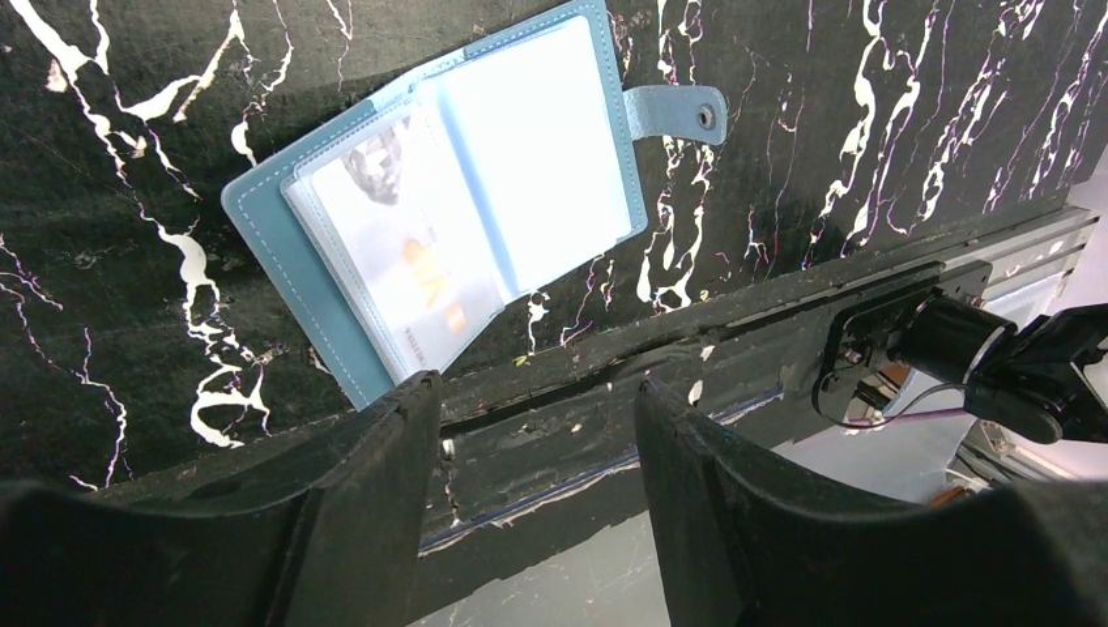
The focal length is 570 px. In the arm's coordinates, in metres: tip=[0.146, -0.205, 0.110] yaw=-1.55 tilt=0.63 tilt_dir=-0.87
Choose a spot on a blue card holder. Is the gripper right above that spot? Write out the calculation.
Blue card holder: pixel (510, 124)
Going straight down, the gripper lands at: (436, 283)
Error right in the picture ~ 0.038 m
Error up in the picture ~ 0.050 m
Picture right, in the arm's axes = (cos(yaw), sin(yaw)) = (cos(-1.55), sin(-1.55)) = (0.021, -1.000)
Picture up, in the arm's axes = (-sin(yaw), cos(yaw)) = (1.000, 0.021)
Move = error right * picture right + error up * picture up = 0.038 * (0.021, -1.000) + 0.050 * (1.000, 0.021) = (0.051, -0.037) m
Target = tip + move = (0.146, -0.205) + (0.051, -0.037) = (0.197, -0.242) m
Distance to move = sqrt(0.051**2 + (-0.037)**2) = 0.063 m
Lined up (within 0.02 m)? 0.063 >= 0.02, so no
